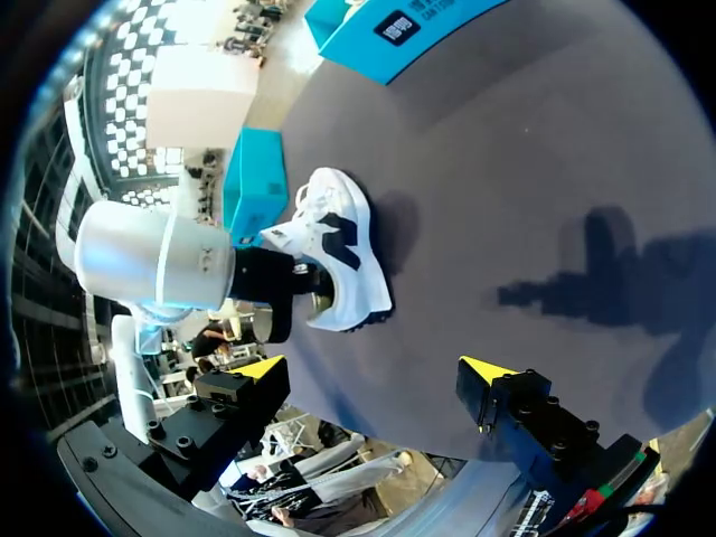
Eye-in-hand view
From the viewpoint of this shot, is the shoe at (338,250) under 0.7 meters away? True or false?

true

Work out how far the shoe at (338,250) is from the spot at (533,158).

0.277 meters

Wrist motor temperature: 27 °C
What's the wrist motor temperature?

27 °C

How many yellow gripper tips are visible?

Two

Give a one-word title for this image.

Robotics

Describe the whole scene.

A fisheye view shows a white sneaker with black markings on a dark tabletop, next to a white robot arm with a black end. Bright blue boxes sit at the table's edge, and black gripper jaws with yellow tips reach in from the bottom. People and a busy indoor space are visible in the background.

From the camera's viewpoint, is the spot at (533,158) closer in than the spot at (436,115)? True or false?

true

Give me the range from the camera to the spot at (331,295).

0.348 meters

